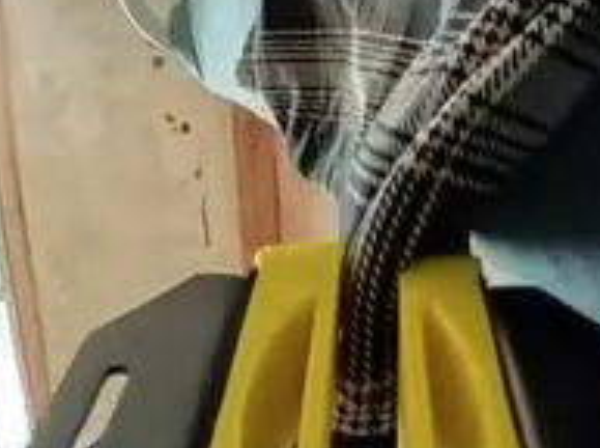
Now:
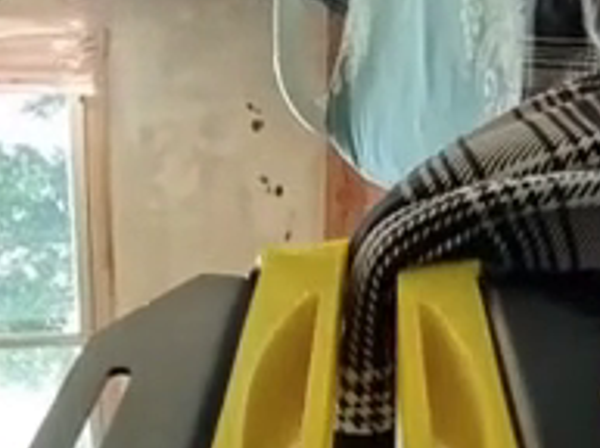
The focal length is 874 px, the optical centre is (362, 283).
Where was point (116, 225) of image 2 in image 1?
[23, 173]
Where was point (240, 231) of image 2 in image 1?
[150, 172]
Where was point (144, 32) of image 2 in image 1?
out of view
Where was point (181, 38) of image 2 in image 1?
out of view
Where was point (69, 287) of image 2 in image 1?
out of view
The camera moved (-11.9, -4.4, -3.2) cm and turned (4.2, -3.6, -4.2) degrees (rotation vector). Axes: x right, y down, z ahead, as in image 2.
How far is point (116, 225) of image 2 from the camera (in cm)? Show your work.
In image 1: (23, 173)
Lens distortion: too large to triangulate
Depth by eye: about 365.4 cm
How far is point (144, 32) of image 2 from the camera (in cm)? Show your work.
In image 1: out of view, so can't triangulate
Depth by eye: about 340.4 cm
